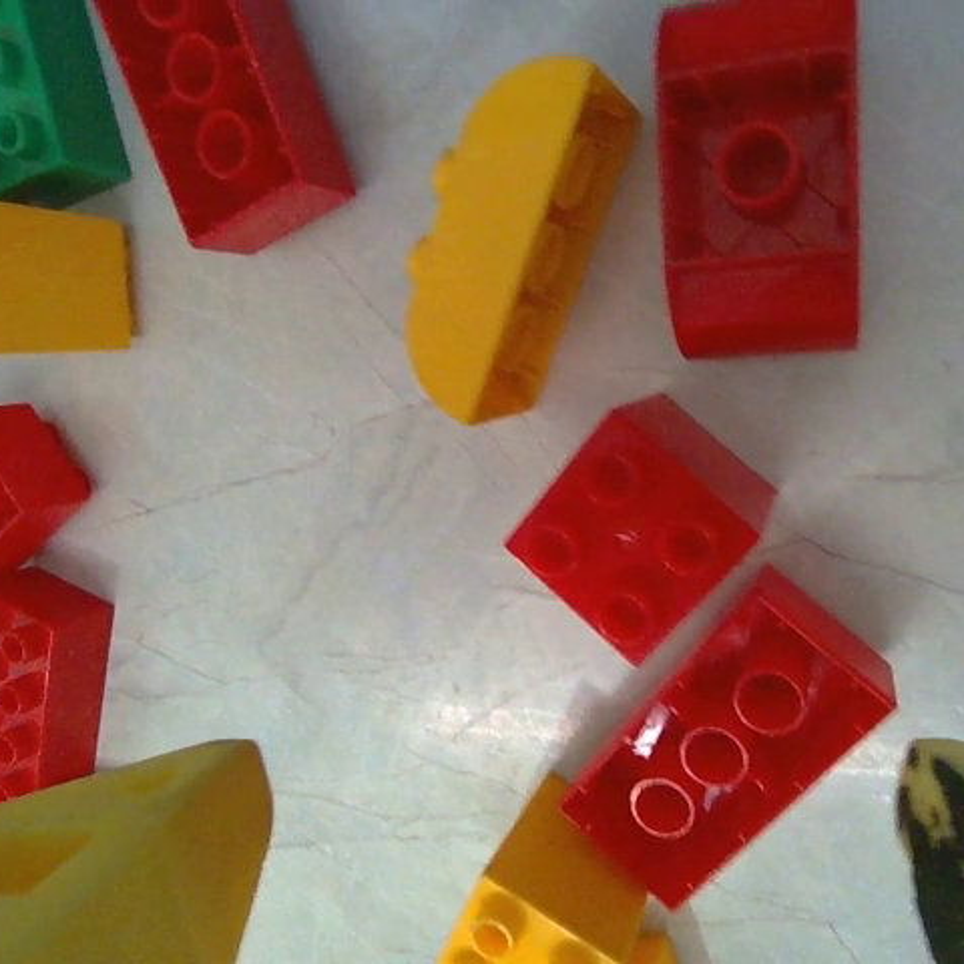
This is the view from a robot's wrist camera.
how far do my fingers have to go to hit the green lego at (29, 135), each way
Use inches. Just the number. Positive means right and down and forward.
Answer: [-4.9, -2.6, +4.8]
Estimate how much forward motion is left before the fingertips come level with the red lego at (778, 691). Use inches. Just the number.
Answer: 1.8
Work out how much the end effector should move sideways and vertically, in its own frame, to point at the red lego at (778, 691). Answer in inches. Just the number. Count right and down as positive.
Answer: [+1.4, +1.0]
